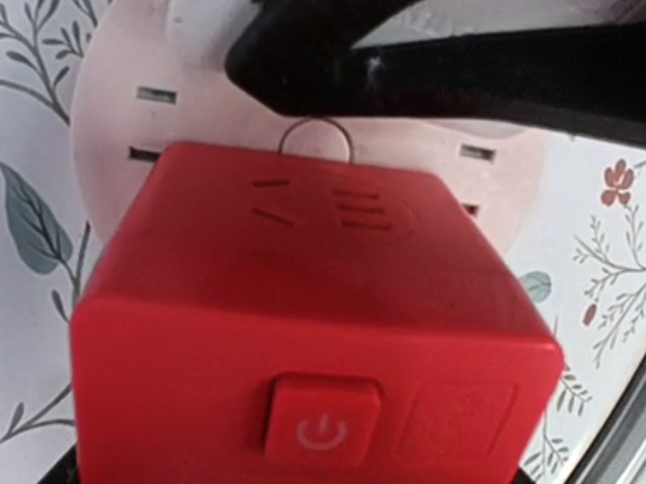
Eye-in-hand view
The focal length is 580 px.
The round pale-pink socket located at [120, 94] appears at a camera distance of four inches.
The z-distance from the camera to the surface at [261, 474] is three inches.
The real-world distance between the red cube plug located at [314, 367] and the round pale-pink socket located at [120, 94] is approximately three inches.
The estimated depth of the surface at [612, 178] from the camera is eight inches.
